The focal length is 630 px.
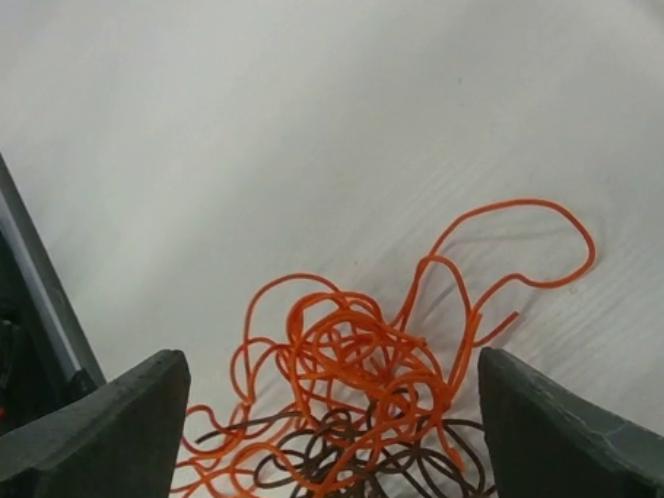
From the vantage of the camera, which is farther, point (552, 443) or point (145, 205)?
point (145, 205)

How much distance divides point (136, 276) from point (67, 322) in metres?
0.054

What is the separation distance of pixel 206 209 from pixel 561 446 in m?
0.234

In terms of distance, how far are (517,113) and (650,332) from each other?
0.090 m

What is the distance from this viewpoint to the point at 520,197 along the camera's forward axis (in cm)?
22.2

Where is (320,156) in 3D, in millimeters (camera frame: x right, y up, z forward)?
(-5, 39, 273)

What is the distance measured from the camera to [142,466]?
0.368 feet

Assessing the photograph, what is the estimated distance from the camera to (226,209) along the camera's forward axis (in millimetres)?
295

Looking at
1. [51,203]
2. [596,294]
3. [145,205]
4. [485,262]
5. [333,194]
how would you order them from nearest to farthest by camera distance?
[596,294], [485,262], [333,194], [145,205], [51,203]

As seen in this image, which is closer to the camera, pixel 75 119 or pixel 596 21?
pixel 596 21

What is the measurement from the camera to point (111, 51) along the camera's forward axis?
37.5 centimetres

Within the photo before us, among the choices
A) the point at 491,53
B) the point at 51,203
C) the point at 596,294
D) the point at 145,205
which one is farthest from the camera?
the point at 51,203

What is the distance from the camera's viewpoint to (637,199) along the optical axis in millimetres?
202

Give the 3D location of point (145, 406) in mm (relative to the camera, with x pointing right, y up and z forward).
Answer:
(-34, -29, 114)

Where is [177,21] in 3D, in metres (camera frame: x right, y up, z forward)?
(-0.084, 0.123, 0.349)

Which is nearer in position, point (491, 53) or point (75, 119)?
point (491, 53)

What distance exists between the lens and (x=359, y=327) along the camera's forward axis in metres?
0.226

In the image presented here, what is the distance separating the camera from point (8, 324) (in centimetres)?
33.3

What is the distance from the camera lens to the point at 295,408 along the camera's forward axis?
0.245 m

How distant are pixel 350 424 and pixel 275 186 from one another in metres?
0.112

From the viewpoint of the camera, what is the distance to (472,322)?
0.217 metres

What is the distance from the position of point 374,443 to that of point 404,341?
0.120ft

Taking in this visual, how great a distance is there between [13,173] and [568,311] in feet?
1.138
